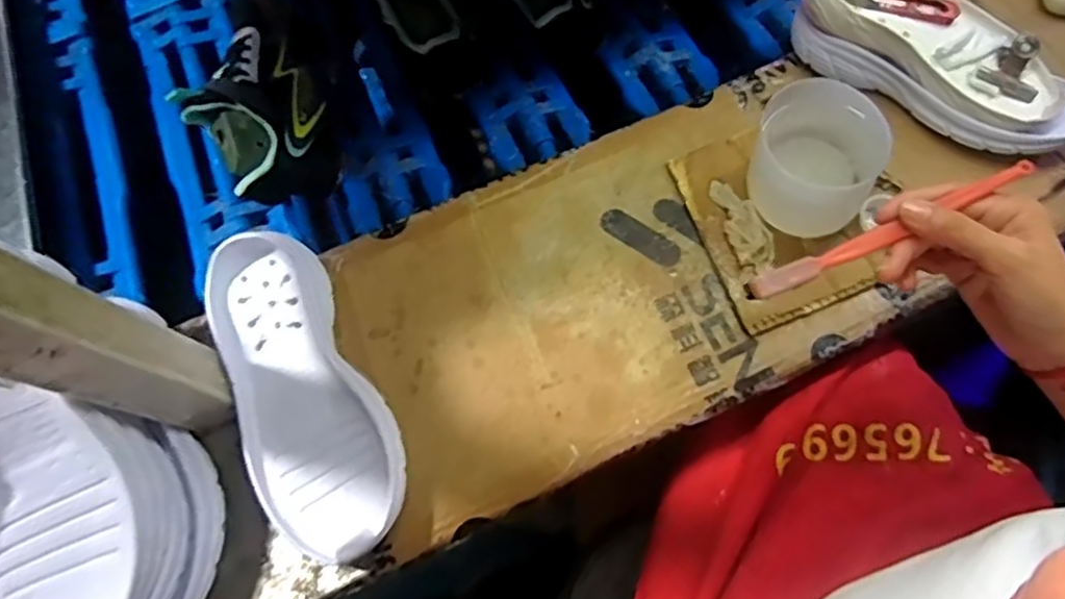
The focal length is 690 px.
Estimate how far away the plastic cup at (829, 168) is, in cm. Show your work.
Endpoints: (818, 78), (818, 238)
Physical span ≈ 12.4 cm
Span in pixels = 238 − 78 = 160 px
Distance = focal length × physical span / span in pixels = 690 × 12.4 / 160 = 53.5 cm
